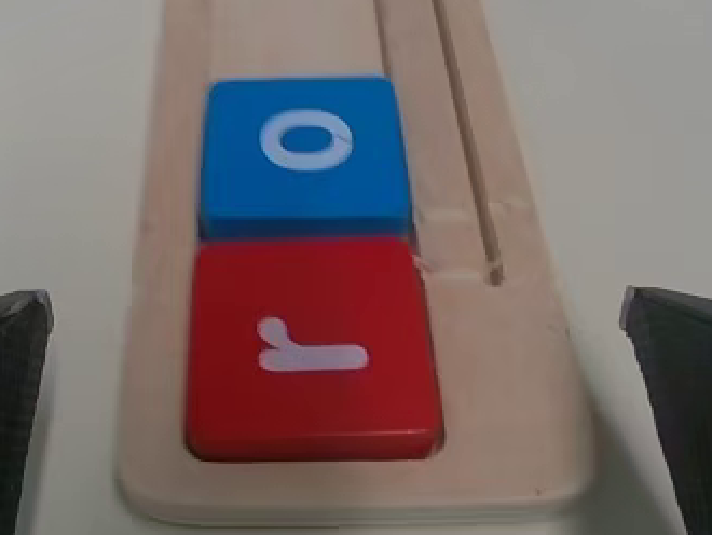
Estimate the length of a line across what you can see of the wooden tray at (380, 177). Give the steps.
Real size ≈ 6.2 cm
Endpoints: (145, 177), (525, 177)
Size in pixels = 525 − 145 = 380 px
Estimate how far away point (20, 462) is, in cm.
8.9
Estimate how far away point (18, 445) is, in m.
0.09
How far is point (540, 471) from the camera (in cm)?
10.3
